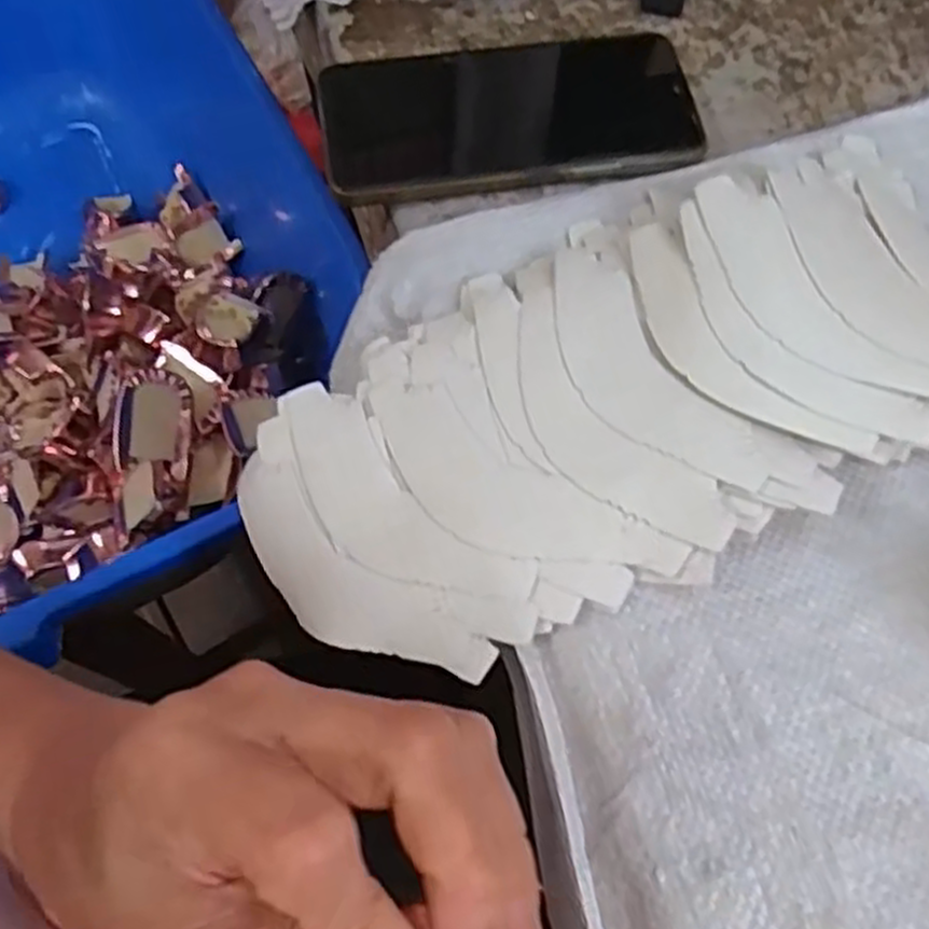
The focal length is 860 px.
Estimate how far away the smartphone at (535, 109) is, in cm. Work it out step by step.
Opposite edges: (324, 137), (693, 99)
Physical size across the line of sight ≈ 16.4 cm
Size in the image = √((693 − 324)² + (137 − 99)²) = 371 px
Distance from the camera = focal length × physical size ÷ size in the image = 860 × 16.4 ÷ 371 = 38.0 cm
